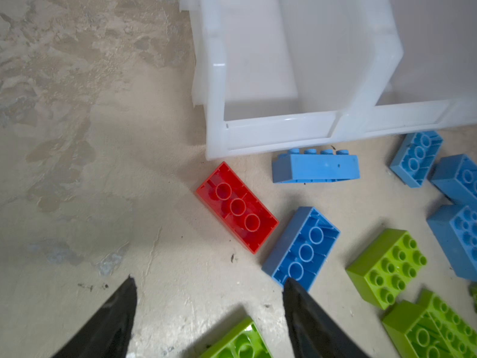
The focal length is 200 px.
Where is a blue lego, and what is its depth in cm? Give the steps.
Pixel: (300, 252)
Endpoints: (281, 285), (323, 216)
Size in pixels = √((323 − 281)² + (285 − 216)²) = 81 px
Physical size ≈ 6.4 cm
Distance = focal length × physical size ÷ size in pixels = 200 × 6.4 ÷ 81 = 15.8 cm
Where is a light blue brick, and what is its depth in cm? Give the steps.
Pixel: (411, 165)
Endpoints: (400, 147), (432, 164)
Size in pixels = √((432 − 400)² + (164 − 147)²) = 36 px
Physical size ≈ 3.8 cm
Distance = focal length × physical size ÷ size in pixels = 200 × 3.8 ÷ 36 = 21.1 cm
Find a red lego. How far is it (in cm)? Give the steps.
Pixel: (223, 193)
Endpoints: (209, 176), (266, 238)
Size in pixels = √((266 − 209)² + (238 − 176)²) = 84 px
Physical size ≈ 6.3 cm
Distance = focal length × physical size ÷ size in pixels = 200 × 6.3 ÷ 84 = 15.0 cm
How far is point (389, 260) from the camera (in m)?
0.178
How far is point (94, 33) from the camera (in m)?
0.180
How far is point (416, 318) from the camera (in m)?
0.173
